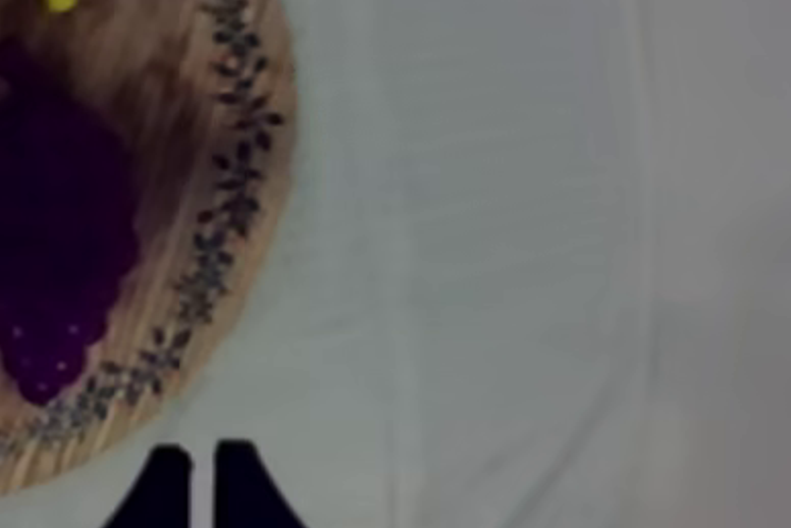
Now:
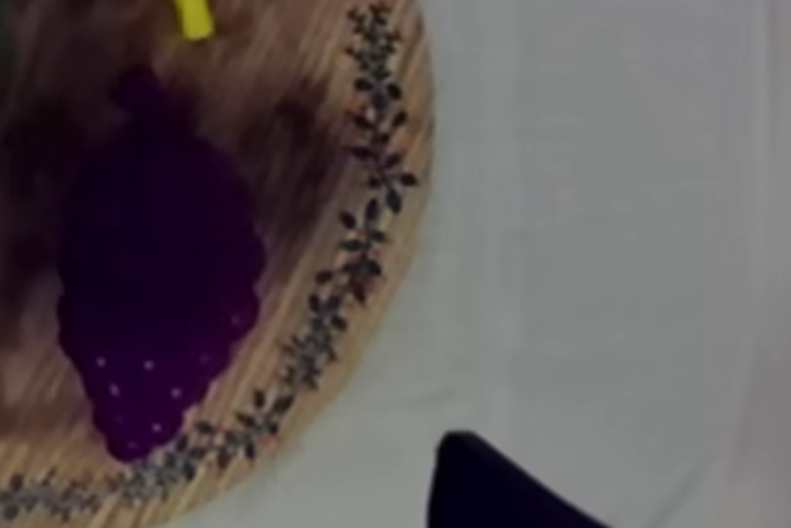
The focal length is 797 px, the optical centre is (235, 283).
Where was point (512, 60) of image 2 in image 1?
[367, 1]
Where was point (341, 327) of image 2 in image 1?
[228, 262]
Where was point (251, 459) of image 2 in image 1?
[158, 395]
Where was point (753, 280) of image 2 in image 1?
[640, 191]
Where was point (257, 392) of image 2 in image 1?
[156, 329]
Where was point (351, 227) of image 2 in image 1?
[226, 168]
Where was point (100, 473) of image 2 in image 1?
[19, 420]
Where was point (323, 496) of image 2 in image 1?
[232, 426]
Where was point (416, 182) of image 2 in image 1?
[283, 121]
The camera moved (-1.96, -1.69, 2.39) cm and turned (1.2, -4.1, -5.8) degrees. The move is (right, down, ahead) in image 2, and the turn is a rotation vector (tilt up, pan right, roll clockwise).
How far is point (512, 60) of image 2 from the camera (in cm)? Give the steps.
In image 1: (367, 1)
Lens distortion: too large to triangulate
Estimated depth ≈ 29.3 cm
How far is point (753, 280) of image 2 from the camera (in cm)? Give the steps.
In image 1: (640, 191)
Lens distortion: too large to triangulate
Estimated depth ≈ 36.3 cm
